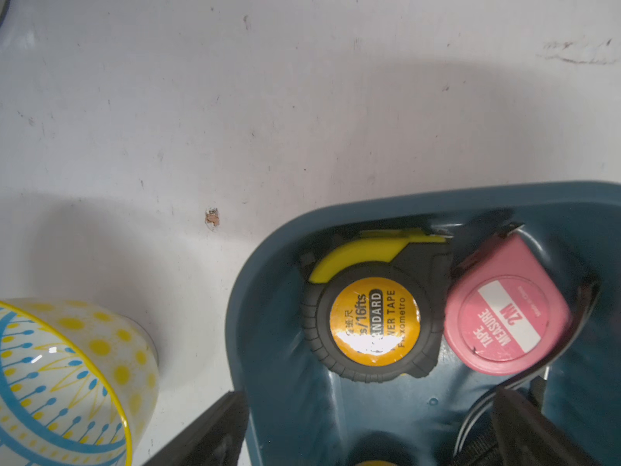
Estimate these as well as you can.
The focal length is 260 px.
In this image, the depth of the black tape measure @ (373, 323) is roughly 11 cm.
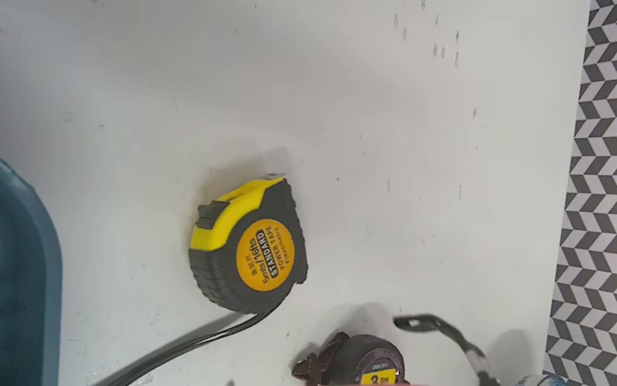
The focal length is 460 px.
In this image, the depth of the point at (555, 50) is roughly 60 cm.
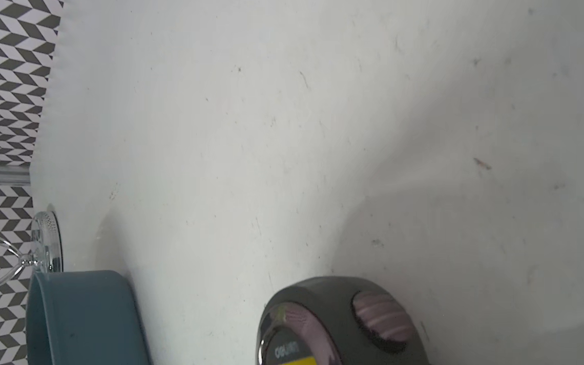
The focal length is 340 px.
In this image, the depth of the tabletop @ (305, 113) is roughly 14 cm.
